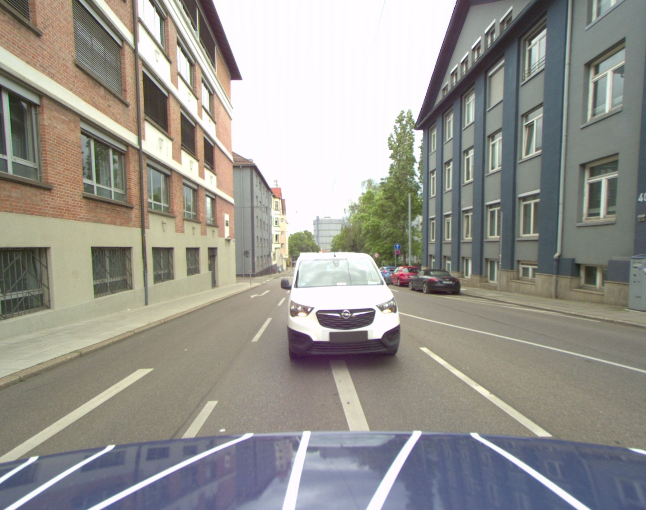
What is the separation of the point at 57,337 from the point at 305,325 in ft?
22.2

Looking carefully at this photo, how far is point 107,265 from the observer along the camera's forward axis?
10.4 metres

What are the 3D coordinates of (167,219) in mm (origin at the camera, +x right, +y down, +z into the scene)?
(-7247, -1640, 14849)

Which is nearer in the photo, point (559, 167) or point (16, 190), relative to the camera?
point (16, 190)

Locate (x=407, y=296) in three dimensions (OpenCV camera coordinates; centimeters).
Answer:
(436, 218, 1731)

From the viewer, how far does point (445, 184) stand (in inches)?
1010

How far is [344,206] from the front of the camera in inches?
2494

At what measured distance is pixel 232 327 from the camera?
911 centimetres

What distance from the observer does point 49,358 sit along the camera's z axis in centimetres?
578

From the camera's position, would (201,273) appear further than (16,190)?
Yes

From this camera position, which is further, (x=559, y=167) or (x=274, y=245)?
(x=274, y=245)

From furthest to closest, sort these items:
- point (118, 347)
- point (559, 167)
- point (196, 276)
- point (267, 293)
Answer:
1. point (267, 293)
2. point (196, 276)
3. point (559, 167)
4. point (118, 347)

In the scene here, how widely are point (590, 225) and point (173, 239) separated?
1736cm

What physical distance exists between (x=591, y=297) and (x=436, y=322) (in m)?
7.34

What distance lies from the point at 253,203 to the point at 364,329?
122 feet

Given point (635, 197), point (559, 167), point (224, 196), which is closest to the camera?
point (635, 197)

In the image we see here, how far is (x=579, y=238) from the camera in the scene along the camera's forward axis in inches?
519

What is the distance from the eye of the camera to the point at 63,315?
26.9 ft

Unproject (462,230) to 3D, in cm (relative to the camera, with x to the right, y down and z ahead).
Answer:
(940, -163, 2284)

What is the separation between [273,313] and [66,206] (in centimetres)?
676

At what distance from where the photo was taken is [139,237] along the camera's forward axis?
12238mm

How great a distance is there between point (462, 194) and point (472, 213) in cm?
169

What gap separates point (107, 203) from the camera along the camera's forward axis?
1021cm
